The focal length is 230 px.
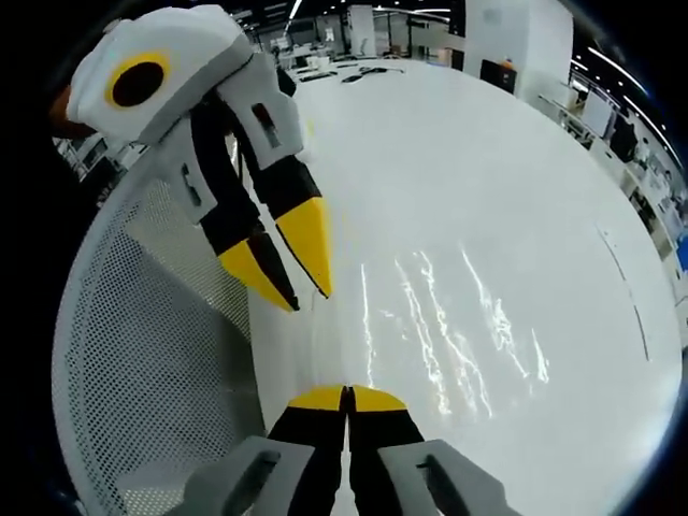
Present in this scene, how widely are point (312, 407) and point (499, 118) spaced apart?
74.0 cm

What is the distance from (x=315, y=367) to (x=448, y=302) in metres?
0.127

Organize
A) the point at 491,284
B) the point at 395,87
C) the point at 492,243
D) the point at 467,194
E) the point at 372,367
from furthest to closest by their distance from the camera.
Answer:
the point at 395,87 > the point at 467,194 > the point at 492,243 > the point at 491,284 > the point at 372,367

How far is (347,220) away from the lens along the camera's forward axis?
0.789ft

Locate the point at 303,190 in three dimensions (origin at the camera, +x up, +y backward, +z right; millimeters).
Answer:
(38, -94, -18)

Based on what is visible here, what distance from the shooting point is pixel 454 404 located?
0.145m

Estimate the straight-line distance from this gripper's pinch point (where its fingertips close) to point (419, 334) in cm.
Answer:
7.0

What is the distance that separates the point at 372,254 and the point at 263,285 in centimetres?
12.7

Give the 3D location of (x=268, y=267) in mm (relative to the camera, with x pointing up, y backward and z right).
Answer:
(5, -112, -39)

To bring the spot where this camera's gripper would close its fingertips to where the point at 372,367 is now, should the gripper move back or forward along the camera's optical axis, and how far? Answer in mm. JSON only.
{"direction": "forward", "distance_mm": 40}

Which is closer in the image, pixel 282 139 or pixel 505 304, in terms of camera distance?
pixel 282 139

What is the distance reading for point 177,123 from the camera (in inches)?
2.82

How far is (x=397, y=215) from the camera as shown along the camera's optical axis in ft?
0.784

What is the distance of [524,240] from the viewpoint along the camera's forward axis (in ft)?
0.693

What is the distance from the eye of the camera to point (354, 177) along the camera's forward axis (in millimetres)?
277

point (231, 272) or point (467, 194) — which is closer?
point (231, 272)

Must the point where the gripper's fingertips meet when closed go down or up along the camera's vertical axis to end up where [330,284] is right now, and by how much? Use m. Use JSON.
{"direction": "up", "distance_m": 0.052}

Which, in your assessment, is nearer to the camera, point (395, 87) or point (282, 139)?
point (282, 139)

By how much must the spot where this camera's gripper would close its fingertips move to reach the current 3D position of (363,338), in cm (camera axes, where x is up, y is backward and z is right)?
(0.6, -5.2, 0.4)

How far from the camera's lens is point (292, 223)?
100mm

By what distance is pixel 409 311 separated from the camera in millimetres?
187

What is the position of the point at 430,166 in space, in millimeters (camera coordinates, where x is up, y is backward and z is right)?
(160, -283, 124)

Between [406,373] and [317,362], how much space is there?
2.81 inches

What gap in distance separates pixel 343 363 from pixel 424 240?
14.3 centimetres

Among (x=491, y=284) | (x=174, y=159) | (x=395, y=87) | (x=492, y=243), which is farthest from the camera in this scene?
(x=395, y=87)

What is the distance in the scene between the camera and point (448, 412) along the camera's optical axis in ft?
0.467

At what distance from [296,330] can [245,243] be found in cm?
10.5
